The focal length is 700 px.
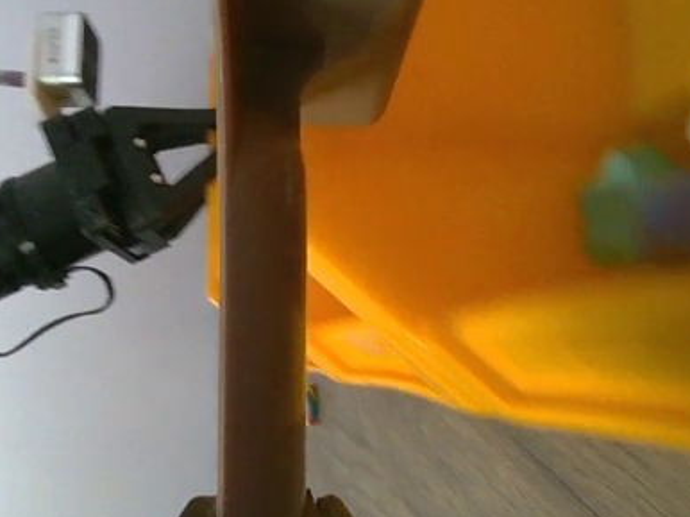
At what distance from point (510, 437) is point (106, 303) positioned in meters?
0.602

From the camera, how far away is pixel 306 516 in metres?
0.081

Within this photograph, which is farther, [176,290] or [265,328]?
[176,290]

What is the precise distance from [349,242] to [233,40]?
0.207 feet

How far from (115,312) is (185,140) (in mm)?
420

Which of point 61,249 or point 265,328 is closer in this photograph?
point 265,328

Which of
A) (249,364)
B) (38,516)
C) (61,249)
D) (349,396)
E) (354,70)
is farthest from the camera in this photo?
(38,516)

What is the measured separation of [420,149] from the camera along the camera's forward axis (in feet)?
0.493

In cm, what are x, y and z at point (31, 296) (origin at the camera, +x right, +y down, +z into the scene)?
(-33.7, 4.0, 71.4)

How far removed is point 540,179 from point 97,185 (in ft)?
0.769

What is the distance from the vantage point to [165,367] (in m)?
0.769

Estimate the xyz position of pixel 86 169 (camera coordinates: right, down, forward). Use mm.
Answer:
(-125, -43, 326)

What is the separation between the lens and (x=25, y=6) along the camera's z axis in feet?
2.199

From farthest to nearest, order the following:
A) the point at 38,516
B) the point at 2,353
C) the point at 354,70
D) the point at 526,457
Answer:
the point at 38,516 → the point at 2,353 → the point at 526,457 → the point at 354,70

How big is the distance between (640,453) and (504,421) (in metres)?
0.060

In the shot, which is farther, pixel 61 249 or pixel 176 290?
pixel 176 290

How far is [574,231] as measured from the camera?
0.510ft

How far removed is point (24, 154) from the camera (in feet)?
2.275

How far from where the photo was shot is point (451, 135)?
0.502 ft

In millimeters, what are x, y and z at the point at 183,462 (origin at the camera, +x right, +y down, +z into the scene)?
(-189, 239, 794)

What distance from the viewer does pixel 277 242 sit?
3.10 inches

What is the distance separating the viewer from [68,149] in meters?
0.325

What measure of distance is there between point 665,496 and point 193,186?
0.268 m
